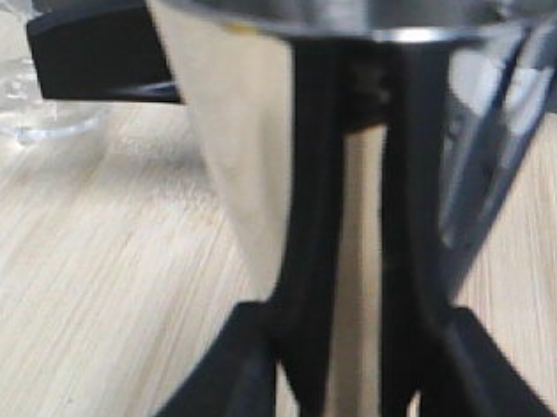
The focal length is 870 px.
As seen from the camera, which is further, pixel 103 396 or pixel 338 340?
pixel 103 396

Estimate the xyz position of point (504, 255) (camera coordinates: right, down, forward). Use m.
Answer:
(0.068, 0.014, 0.262)

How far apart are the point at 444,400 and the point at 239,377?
2.6 centimetres

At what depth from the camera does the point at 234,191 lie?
9.0 cm

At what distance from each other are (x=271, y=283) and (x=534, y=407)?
3.0 cm

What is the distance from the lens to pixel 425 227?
0.087 metres

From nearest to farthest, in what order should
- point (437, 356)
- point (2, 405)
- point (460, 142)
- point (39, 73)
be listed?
point (460, 142) → point (437, 356) → point (2, 405) → point (39, 73)

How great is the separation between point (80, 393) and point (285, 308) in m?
0.127

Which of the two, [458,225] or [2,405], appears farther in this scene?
[2,405]

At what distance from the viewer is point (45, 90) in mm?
235

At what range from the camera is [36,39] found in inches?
8.86

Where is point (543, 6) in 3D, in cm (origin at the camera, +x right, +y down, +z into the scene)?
(2.9, -2.2, 9.2)

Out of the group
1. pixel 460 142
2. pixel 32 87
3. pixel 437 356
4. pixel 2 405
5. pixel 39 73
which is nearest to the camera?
pixel 460 142

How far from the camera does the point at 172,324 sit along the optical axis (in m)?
0.230

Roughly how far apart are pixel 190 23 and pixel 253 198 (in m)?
0.020

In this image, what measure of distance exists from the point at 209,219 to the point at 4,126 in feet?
0.239

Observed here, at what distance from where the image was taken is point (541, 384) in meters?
0.093

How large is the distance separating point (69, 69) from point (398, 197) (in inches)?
6.52

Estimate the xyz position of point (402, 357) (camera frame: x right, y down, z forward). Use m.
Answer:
(0.014, 0.017, 0.101)

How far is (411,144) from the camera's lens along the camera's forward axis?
7.8 centimetres

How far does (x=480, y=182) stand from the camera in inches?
3.42

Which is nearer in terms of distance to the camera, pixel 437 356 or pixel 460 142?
pixel 460 142

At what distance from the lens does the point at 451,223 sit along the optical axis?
0.292 ft
